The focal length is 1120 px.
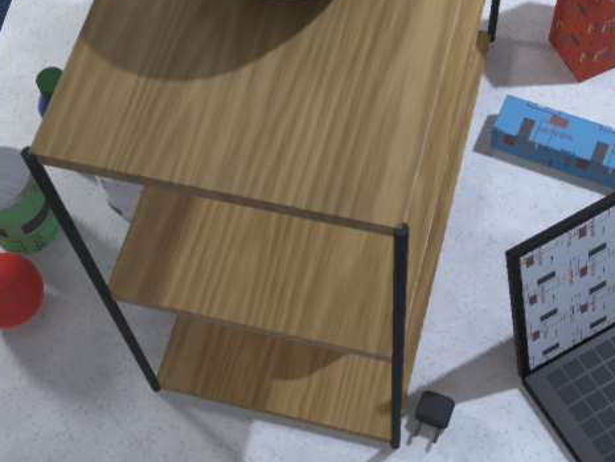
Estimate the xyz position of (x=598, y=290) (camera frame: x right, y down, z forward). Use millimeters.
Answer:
(273, 56, 1049)

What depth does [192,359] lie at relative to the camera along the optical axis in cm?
111.7

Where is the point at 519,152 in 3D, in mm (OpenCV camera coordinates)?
(228, -84, 1207)

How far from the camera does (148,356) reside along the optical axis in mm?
1135

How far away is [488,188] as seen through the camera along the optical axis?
119.9 cm

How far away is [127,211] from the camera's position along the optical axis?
3.894 ft

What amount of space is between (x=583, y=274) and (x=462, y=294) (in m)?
0.16

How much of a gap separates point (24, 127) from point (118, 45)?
55.8cm

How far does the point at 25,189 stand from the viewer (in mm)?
1108

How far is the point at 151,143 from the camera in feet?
2.34

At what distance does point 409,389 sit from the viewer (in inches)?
43.38

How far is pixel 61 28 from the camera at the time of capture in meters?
1.33
